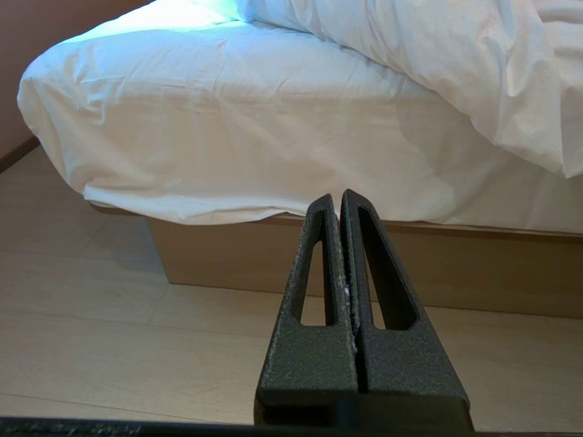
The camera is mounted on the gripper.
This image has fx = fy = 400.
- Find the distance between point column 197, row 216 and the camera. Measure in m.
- 0.736 m
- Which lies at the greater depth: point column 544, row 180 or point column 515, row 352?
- point column 515, row 352
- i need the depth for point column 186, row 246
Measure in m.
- 0.928 m
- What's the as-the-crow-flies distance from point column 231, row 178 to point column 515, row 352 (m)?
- 0.692 m
